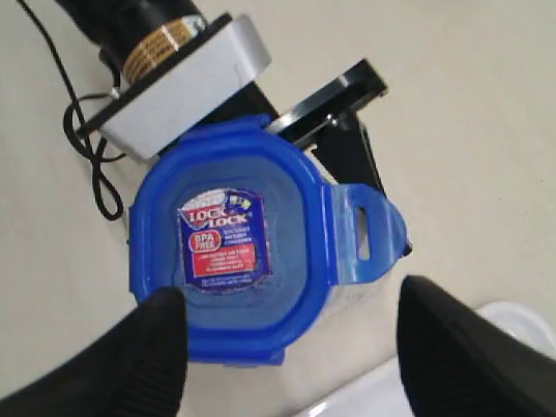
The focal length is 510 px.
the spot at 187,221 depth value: 18.6 centimeters.
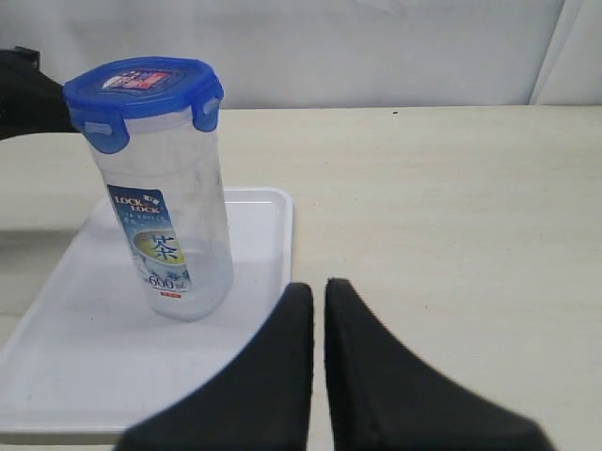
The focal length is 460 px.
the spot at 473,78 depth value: 64.6 centimeters.
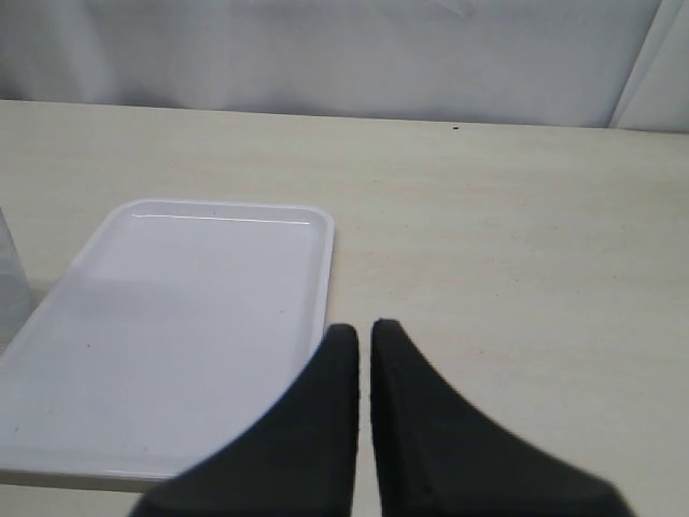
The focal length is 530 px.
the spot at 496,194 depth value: 56.5 centimeters.
